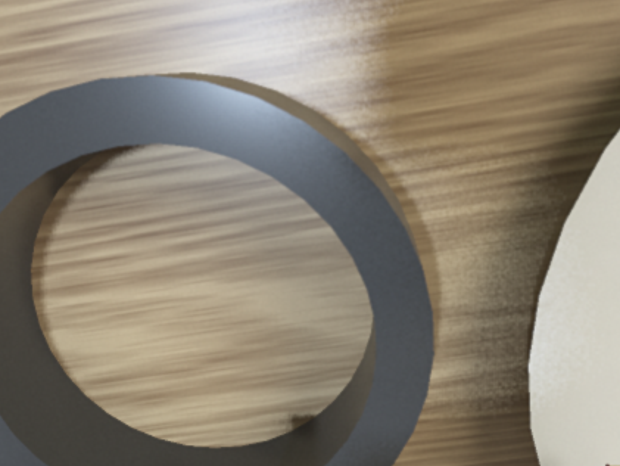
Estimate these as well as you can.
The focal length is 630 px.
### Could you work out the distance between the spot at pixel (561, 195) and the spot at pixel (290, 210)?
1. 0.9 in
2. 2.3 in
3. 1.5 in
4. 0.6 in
2

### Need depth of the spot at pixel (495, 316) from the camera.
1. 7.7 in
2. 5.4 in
2

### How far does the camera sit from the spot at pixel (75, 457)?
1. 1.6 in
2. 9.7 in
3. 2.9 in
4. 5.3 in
4

